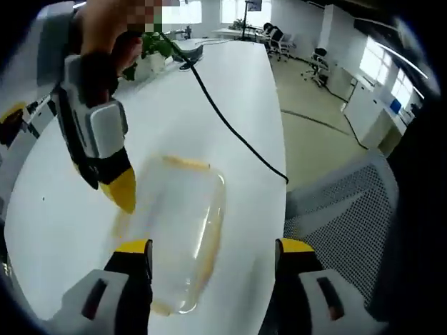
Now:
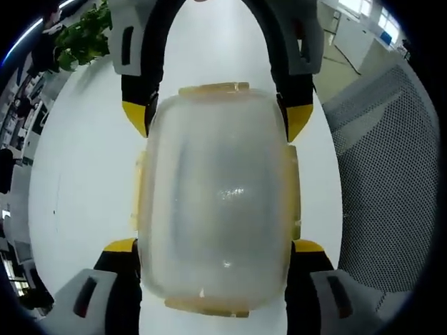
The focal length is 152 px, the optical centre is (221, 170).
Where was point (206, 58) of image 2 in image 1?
[203, 126]
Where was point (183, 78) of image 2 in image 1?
[178, 141]
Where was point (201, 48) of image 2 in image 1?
[204, 113]
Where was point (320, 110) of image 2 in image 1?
[283, 197]
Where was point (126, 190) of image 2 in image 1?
[110, 216]
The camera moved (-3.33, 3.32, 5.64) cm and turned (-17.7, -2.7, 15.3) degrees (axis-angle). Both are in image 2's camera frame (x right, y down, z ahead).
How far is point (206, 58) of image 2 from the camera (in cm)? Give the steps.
In image 1: (203, 126)
Lens distortion: too large to triangulate
Depth ≈ 23.0 cm
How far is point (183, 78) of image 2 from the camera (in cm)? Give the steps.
In image 1: (178, 141)
Lens distortion: too large to triangulate
Depth ≈ 22.0 cm
